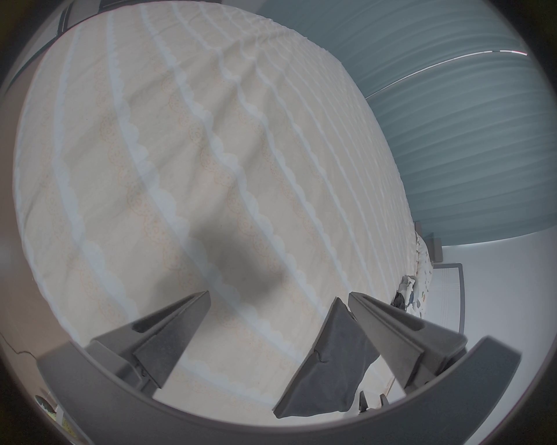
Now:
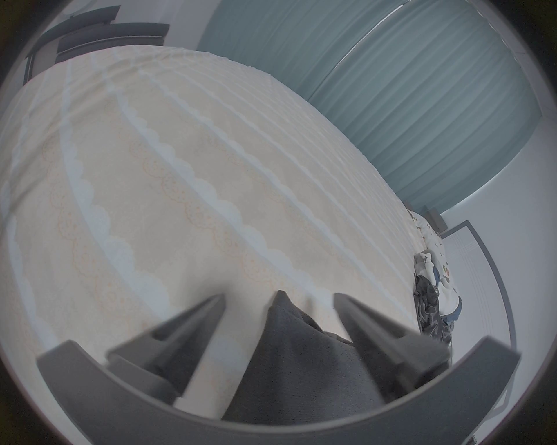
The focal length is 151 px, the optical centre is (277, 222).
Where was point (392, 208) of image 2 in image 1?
[402, 233]
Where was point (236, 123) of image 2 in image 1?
[335, 173]
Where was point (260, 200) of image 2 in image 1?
[343, 243]
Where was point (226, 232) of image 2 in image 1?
[332, 263]
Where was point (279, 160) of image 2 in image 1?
[352, 209]
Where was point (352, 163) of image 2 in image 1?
[387, 192]
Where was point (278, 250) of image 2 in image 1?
[344, 270]
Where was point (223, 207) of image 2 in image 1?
[331, 250]
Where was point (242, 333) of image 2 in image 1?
[330, 304]
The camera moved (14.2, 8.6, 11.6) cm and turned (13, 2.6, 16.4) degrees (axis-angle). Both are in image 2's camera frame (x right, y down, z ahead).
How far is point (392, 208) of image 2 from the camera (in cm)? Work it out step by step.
Same point in image 1: (402, 233)
Lens distortion: too large to triangulate
Depth: about 55.3 cm
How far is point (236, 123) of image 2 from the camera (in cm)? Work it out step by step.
Same point in image 1: (335, 173)
Lens distortion: too large to triangulate
Depth: about 19.4 cm
